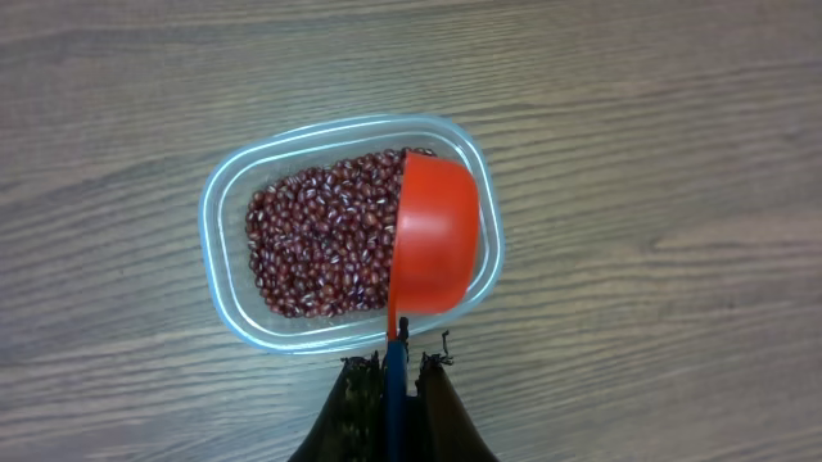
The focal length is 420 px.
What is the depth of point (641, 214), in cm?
31.4
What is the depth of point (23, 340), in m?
0.27
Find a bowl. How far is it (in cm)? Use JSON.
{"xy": [315, 145], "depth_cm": 23.1}
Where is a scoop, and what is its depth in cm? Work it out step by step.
Location: (438, 213)
Opposite edges: (395, 244), (474, 254)
Apparent size = √((474 − 395)² + (254 − 244)²) = 80 px
Real size ≈ 2.5 cm
Distance from the camera = focal length × real size / apparent size = 420 × 2.5 / 80 = 13.1 cm
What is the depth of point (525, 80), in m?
0.32
